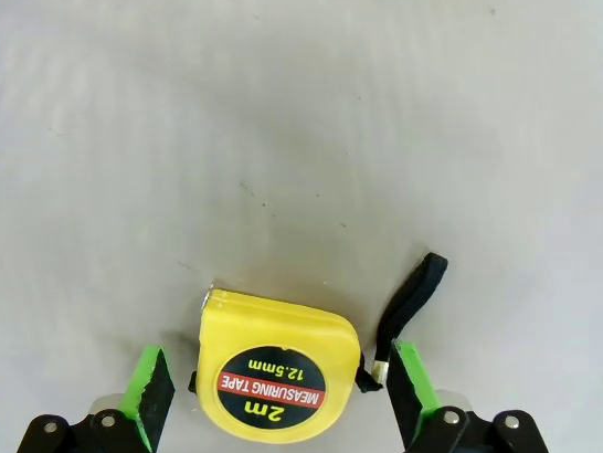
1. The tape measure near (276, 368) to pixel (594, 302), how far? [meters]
0.164 m
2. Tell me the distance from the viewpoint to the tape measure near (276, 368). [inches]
5.3 in
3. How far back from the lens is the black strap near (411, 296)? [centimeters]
14.7 cm
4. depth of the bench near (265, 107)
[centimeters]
13.0 cm
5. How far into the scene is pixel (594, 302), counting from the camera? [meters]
0.166 m
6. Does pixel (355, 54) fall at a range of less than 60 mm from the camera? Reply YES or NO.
NO
